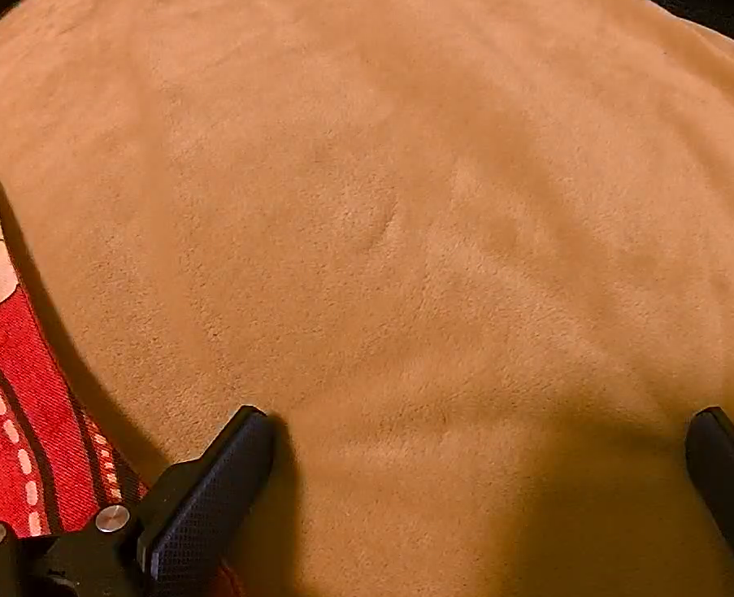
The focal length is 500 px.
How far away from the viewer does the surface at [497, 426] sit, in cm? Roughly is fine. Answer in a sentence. Looking through the camera, the surface at [497, 426] is about 10 centimetres away.
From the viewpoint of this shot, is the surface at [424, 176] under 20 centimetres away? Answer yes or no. Yes.
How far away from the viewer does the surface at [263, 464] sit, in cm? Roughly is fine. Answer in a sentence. The camera sees the surface at [263, 464] at a depth of 10 centimetres.
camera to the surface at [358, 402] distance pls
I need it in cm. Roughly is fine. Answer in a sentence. The z-distance from the camera to the surface at [358, 402] is 10 centimetres.
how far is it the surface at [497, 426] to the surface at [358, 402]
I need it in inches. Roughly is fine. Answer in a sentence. The straight-line distance between the surface at [497, 426] and the surface at [358, 402] is 1 inch.
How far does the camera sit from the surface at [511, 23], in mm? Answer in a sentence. Seen from the camera, the surface at [511, 23] lies at a depth of 154 millimetres.
